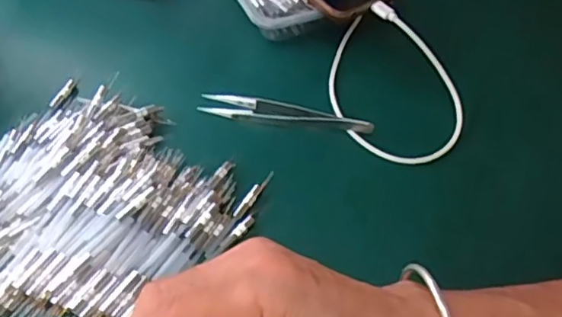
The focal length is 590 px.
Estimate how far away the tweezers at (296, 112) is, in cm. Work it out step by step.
Edges: (197, 106), (374, 130)
True size across the line of sight ~ 13.1 cm
Size in pixels = sqrt((374 - 197)**2 + (130 - 106)**2) = 179 px
Distance from the camera = focal length * true size / size in pixels = 590 * 13.1 / 179 = 43.2 cm
